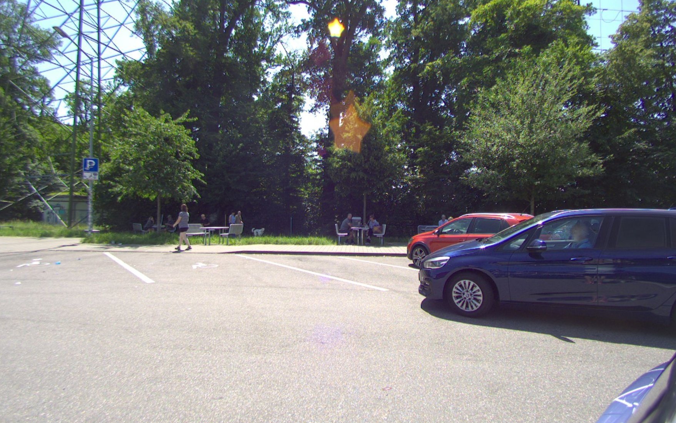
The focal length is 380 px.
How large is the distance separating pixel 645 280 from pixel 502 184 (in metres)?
15.3

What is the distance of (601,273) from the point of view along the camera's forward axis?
5059 millimetres

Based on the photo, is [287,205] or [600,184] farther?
[287,205]

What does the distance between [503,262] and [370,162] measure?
12.7m

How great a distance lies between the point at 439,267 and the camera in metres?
5.86

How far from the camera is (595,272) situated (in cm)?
508

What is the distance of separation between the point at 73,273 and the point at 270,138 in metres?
19.9

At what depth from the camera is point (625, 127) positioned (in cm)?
2152

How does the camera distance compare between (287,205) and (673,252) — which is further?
(287,205)

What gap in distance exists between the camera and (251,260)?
11318 mm

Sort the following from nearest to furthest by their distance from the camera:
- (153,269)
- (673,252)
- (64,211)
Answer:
(673,252) → (153,269) → (64,211)

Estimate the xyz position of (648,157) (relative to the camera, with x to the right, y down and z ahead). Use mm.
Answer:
(15486, -2592, 19788)

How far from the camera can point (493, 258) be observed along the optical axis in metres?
5.51

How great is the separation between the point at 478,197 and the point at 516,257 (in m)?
20.0

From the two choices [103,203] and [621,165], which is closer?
[621,165]

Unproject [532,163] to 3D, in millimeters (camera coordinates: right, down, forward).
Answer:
(8783, -2097, 17707)

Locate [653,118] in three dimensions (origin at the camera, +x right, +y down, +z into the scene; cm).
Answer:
(1756, -498, 2205)

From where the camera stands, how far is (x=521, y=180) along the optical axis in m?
17.6

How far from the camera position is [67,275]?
8.34 metres

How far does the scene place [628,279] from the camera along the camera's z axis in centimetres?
494

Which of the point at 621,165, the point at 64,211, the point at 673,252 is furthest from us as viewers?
the point at 64,211

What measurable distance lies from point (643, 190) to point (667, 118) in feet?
20.2

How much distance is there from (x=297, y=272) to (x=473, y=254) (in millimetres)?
4766
